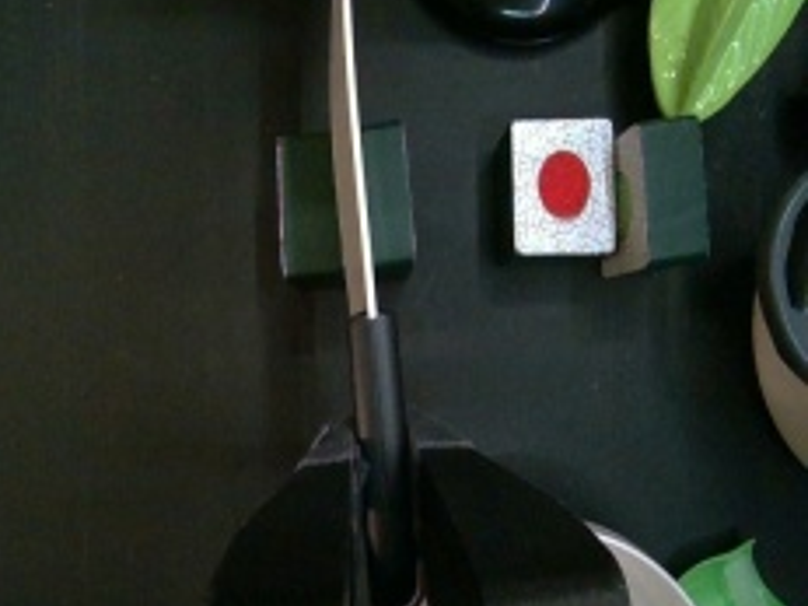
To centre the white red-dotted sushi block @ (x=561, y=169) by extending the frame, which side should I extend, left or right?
right
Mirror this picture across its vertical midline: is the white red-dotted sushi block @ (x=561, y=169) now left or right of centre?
left
